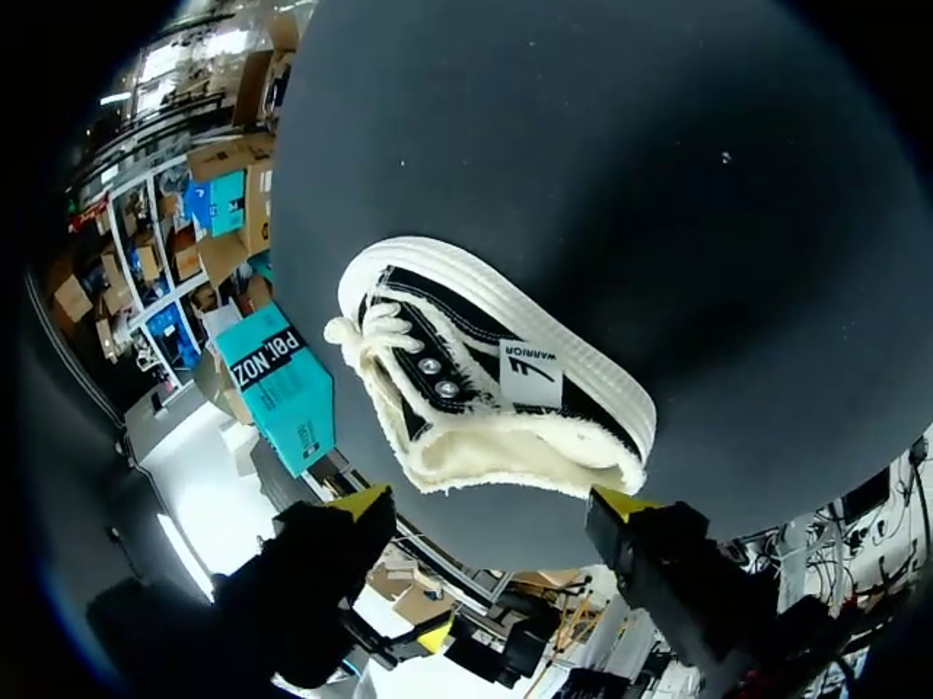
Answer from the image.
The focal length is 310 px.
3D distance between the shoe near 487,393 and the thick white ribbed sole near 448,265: 9.2 centimeters
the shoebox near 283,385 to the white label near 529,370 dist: 43.8 centimeters
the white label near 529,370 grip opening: 3.4 centimeters
